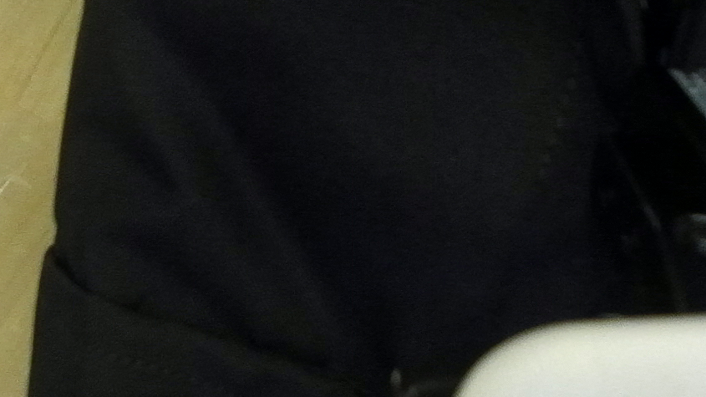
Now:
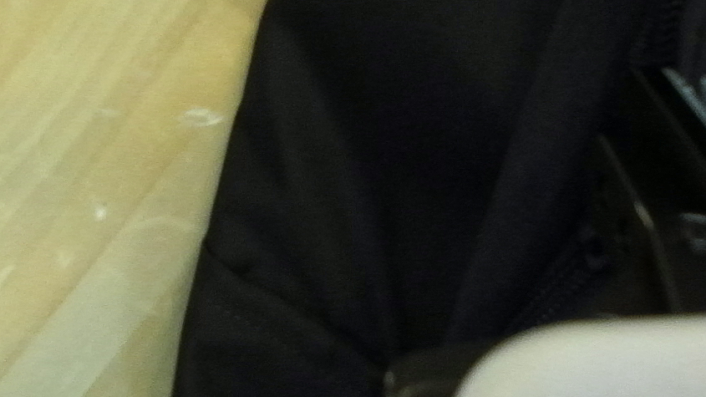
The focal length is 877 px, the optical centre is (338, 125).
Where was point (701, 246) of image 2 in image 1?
on the gripper
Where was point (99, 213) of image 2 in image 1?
out of view
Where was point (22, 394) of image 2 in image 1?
out of view
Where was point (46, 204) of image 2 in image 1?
out of view
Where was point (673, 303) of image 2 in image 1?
on the gripper
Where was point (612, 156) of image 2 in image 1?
on the gripper
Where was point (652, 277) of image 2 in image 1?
on the gripper
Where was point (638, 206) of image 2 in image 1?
on the gripper
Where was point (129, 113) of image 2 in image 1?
out of view
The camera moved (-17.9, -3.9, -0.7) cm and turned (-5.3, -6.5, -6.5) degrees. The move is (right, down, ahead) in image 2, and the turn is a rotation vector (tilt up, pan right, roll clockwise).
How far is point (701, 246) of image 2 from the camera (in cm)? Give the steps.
In image 1: it moves with the camera, so can't triangulate
Depth by eye ≈ 11.1 cm
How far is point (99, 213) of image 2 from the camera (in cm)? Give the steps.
In image 1: out of view, so can't triangulate
Depth by eye ≈ 27.7 cm
